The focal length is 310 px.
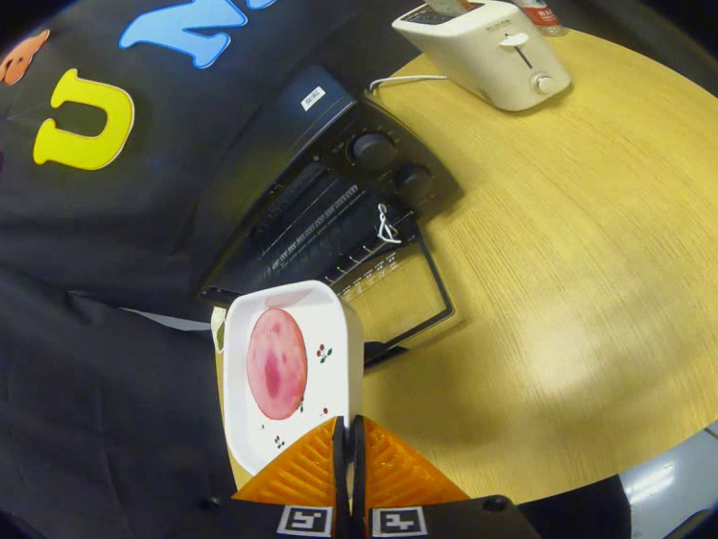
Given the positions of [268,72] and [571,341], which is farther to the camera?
[268,72]

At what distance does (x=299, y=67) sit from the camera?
1.807 feet

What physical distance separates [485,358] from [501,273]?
96 millimetres

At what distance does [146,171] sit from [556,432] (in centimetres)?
95.8

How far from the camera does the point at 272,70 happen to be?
543 mm

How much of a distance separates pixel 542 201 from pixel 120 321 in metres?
1.05

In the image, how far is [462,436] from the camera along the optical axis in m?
0.25

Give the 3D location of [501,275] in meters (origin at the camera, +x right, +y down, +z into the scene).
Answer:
(0.139, 0.004, 0.286)

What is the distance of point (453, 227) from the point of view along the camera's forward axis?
34.9cm

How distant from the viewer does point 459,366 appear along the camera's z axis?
11.07 inches

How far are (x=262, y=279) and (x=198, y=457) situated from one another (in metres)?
0.58

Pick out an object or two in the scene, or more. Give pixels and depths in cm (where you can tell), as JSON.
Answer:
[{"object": "black toaster oven", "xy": [322, 149], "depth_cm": 24.3}, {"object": "cream pop-up toaster", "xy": [490, 52]}, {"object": "white square plate", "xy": [322, 395]}, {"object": "wooden table", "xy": [601, 260], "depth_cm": 21.5}, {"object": "wire rack", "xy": [322, 231]}, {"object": "bottle", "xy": [527, 0]}]

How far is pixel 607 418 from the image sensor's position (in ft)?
0.53

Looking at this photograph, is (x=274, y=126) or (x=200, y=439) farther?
(x=200, y=439)

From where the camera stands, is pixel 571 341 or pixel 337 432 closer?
pixel 337 432

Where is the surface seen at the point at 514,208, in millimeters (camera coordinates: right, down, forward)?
(163, -78, 298)

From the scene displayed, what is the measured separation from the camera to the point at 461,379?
27.4 centimetres

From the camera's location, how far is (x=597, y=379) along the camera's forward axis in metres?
0.18
